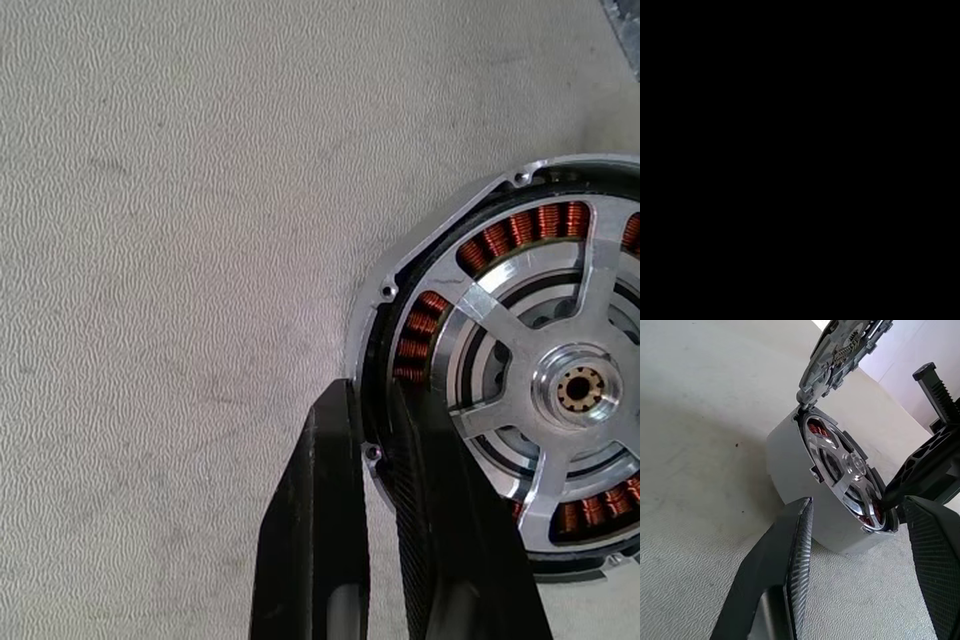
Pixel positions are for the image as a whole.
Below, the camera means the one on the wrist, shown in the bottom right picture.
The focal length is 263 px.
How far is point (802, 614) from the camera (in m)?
0.080
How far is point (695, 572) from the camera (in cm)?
10.4
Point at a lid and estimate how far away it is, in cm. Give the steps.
Pixel: (843, 350)
Endpoints: (819, 338), (853, 369)
Apparent size = sqrt((853 - 819)^2 + (369 - 338)^2) = 46 px
Real size: about 2.4 cm
Distance from the camera = focal length * real size / apparent size = 263 * 2.4 / 46 = 13.7 cm
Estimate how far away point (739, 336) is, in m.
0.325
